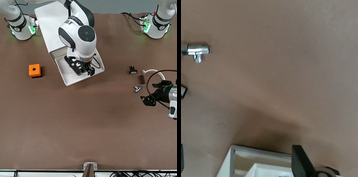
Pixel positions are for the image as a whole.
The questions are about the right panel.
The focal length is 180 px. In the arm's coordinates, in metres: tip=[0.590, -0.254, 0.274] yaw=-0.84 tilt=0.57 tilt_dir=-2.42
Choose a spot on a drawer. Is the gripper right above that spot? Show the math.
Drawer: at (261, 173)
Going straight down, the gripper lands at: (244, 33)
Offset right in the picture: about 0.037 m
Offset up in the picture: about -0.296 m
Picture right, in the arm's axes = (cos(yaw), sin(yaw)) = (cos(-0.84), sin(-0.84)) = (0.667, -0.745)
Picture up, in the arm's axes = (-sin(yaw), cos(yaw)) = (0.745, 0.667)
Move = offset right * picture right + offset up * picture up = 0.037 * (0.667, -0.745) + (-0.296) * (0.745, 0.667) = (-0.196, -0.225) m
Target = tip + move = (0.590, -0.254) + (-0.196, -0.225) = (0.394, -0.479) m
Distance to move = sqrt((-0.196)^2 + (-0.225)^2) = 0.298 m
Lined up (within 0.02 m)? 0.298 >= 0.02, so no
